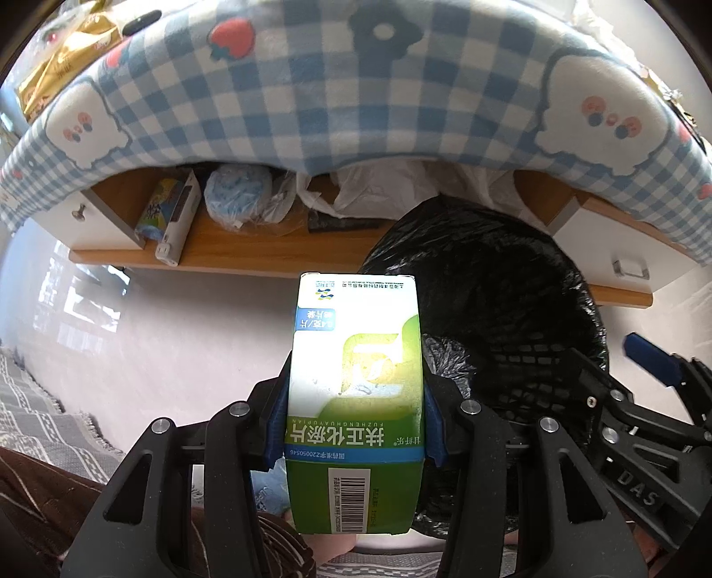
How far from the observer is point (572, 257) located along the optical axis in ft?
0.863

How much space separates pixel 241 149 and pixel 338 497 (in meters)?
0.173

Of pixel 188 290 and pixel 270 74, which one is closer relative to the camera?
pixel 270 74

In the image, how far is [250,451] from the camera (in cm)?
6.2

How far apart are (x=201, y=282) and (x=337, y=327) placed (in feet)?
1.716

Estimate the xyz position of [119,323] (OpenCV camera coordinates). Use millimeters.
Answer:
(-580, 79, 489)

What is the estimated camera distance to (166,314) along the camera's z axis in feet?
1.624

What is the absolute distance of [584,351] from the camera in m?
0.213

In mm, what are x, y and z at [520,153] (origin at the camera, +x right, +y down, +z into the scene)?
(97, -81, 123)

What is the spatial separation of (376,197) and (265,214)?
14.3cm

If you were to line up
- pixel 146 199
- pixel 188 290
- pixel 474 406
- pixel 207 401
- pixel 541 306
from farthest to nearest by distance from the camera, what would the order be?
pixel 188 290, pixel 207 401, pixel 146 199, pixel 541 306, pixel 474 406

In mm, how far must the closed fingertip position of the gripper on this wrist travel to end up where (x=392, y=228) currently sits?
132

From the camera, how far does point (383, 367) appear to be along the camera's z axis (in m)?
0.093

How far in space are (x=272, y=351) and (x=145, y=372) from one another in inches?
12.53

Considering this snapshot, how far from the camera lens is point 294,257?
0.344 m

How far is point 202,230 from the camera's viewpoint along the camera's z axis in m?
0.358

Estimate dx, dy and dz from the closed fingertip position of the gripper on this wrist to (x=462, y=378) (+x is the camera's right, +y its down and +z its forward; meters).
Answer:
(0.185, 0.112, 0.293)

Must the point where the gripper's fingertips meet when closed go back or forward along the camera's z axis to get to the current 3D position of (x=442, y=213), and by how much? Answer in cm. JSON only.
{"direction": "forward", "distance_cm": 8.1}

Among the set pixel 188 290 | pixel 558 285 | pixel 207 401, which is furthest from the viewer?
pixel 188 290

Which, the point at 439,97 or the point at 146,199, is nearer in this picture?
the point at 439,97

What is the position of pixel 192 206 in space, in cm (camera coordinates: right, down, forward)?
(-24.3, -12.9, 34.9)

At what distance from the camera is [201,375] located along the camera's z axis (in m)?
0.451

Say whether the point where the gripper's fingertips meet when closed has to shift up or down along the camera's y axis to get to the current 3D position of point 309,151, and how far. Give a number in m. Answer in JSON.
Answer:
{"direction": "up", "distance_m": 0.110}

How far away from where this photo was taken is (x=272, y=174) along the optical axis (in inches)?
12.68

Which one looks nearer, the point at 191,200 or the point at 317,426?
the point at 317,426

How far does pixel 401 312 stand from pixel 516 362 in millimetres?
317
